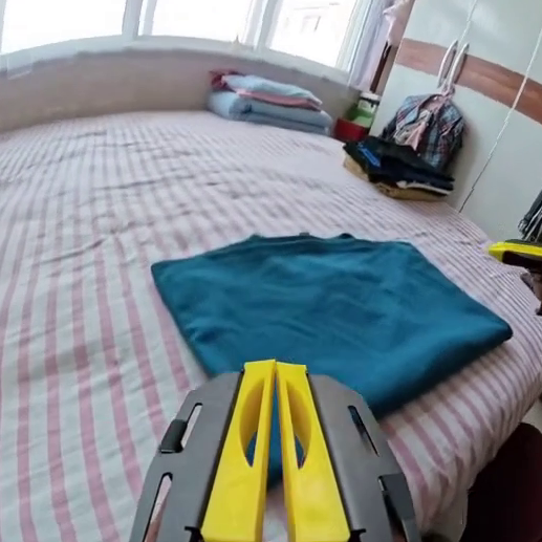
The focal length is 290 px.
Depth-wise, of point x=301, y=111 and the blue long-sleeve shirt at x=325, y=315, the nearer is the blue long-sleeve shirt at x=325, y=315.
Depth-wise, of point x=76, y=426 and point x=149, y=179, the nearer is point x=76, y=426.
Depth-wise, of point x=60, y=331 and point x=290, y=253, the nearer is point x=60, y=331.
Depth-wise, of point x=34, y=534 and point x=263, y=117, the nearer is point x=34, y=534.
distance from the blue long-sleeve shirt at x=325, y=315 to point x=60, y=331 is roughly 0.377 m
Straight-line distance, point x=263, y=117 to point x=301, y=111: 0.257 m.
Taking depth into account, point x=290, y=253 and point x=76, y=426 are 0.432 m apart.
